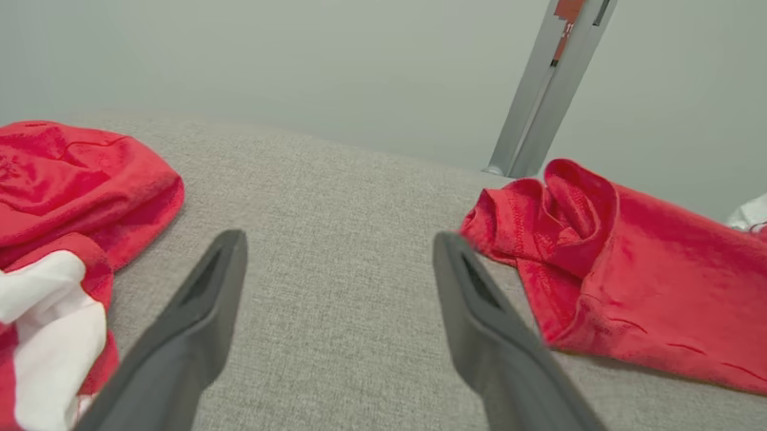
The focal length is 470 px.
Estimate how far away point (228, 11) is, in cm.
65.6
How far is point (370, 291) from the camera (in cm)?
24.8
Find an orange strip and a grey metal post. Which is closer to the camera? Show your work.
Orange strip: at (574, 5), depth ≈ 58.5 cm
Grey metal post: at (535, 98), depth ≈ 65.6 cm
Comparison: 58.5 < 65.6
Closer to the camera: orange strip
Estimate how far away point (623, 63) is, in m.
0.611
